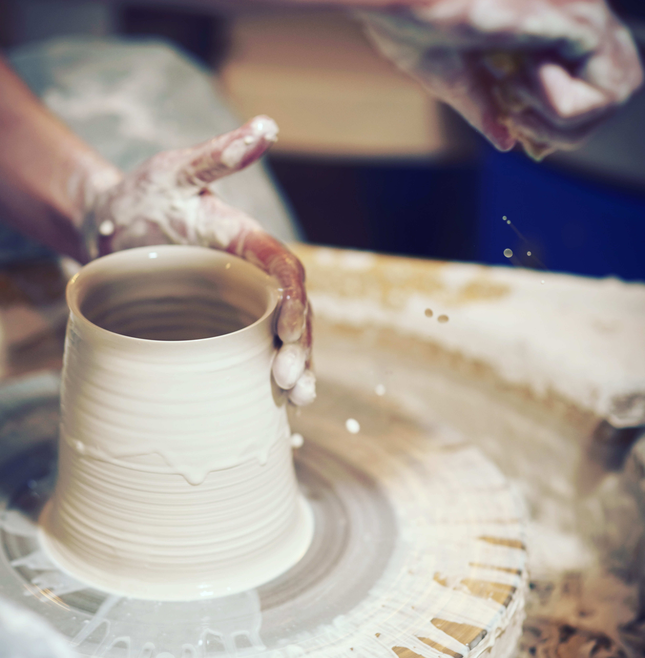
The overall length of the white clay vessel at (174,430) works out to 18.0 cm.
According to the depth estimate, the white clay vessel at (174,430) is 54.1 cm from the camera.
